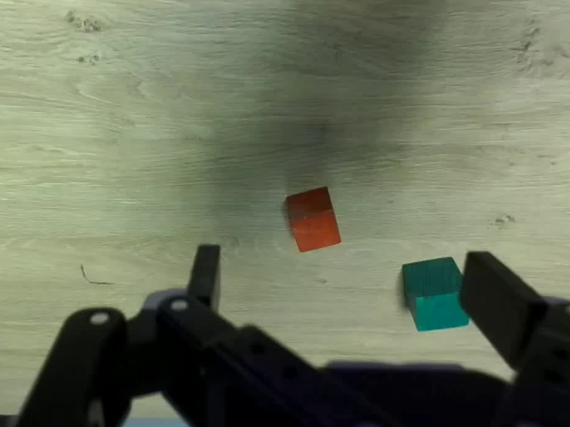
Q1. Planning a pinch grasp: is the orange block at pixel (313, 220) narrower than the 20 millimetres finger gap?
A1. No

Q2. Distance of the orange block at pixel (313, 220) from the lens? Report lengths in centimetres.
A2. 41.4 centimetres

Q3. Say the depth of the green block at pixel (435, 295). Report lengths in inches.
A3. 17.0 inches

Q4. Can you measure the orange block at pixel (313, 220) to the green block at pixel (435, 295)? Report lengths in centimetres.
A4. 14.0 centimetres

